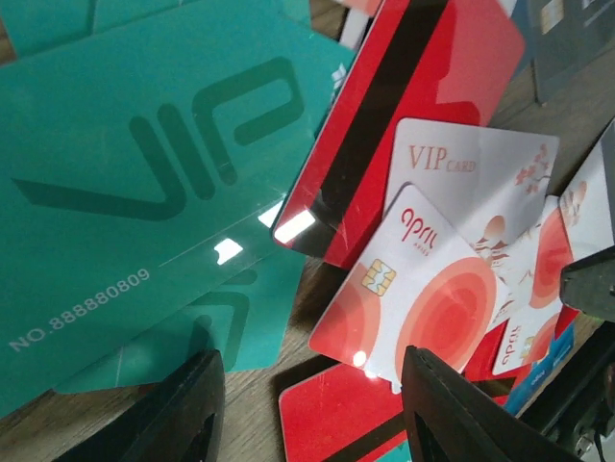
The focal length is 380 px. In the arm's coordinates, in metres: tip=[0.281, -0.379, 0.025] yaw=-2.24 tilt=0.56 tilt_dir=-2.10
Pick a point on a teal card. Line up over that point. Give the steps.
Teal card: at (155, 134)
Where the gripper would land: (285, 341)
Gap right in the image ≈ -0.027 m
Gap up in the image ≈ 0.059 m
Image right, in the arm's axes = (cos(yaw), sin(yaw)) = (cos(-2.24), sin(-2.24)) = (-0.620, -0.784)
Image up, in the arm's axes = (-sin(yaw), cos(yaw)) = (0.784, -0.620)
Move = gap right · image right + gap up · image up = -0.027 · (-0.620, -0.784) + 0.059 · (0.784, -0.620) = (0.063, -0.015) m
New position = tip + move = (0.281, -0.379) + (0.063, -0.015) = (0.344, -0.394) m
Length of the move = √(0.063² + (-0.015)²) = 0.065 m
Lined up to begin with (within 0.02 m)? 0.065 ≥ 0.02, so no
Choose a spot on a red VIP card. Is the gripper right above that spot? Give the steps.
Red VIP card: at (438, 60)
Where the gripper would land: (285, 341)
Gap right in the image ≈ 0.046 m
Gap up in the image ≈ 0.074 m
Image right, in the arm's axes = (cos(yaw), sin(yaw)) = (cos(-2.24), sin(-2.24)) = (-0.620, -0.784)
Image up, in the arm's axes = (-sin(yaw), cos(yaw)) = (0.784, -0.620)
Move = gap right · image right + gap up · image up = 0.046 · (-0.620, -0.784) + 0.074 · (0.784, -0.620) = (0.029, -0.082) m
New position = tip + move = (0.281, -0.379) + (0.029, -0.082) = (0.310, -0.461) m
Length of the move = √(0.029² + (-0.082)²) = 0.087 m
Lined up (within 0.02 m)? 0.087 ≥ 0.02, so no
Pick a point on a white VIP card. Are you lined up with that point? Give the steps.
White VIP card: at (419, 289)
Where the gripper would land: (285, 341)
Gap right in the image ≈ 0.047 m
Gap up in the image ≈ 0.005 m
Image right, in the arm's axes = (cos(yaw), sin(yaw)) = (cos(-2.24), sin(-2.24)) = (-0.620, -0.784)
Image up, in the arm's axes = (-sin(yaw), cos(yaw)) = (0.784, -0.620)
Move = gap right · image right + gap up · image up = 0.047 · (-0.620, -0.784) + 0.005 · (0.784, -0.620) = (-0.025, -0.040) m
New position = tip + move = (0.281, -0.379) + (-0.025, -0.040) = (0.256, -0.419) m
Length of the move = √((-0.025)² + (-0.040)²) = 0.047 m
Lined up (within 0.02 m)? 0.047 ≥ 0.02, so no
